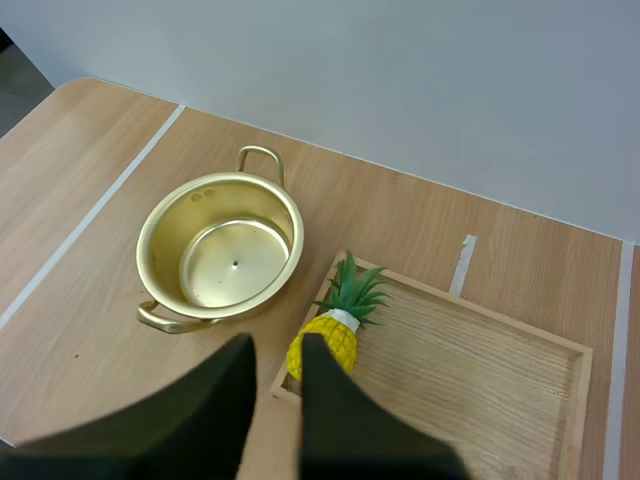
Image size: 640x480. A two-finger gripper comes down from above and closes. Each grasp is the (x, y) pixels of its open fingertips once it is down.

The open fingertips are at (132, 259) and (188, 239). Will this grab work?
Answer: Yes

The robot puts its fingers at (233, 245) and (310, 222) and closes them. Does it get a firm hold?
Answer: Yes

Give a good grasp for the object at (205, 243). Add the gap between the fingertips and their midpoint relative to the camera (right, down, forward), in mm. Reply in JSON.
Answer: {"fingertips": [[232, 249], [305, 212]], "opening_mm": 89, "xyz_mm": [-57, -15, 421]}

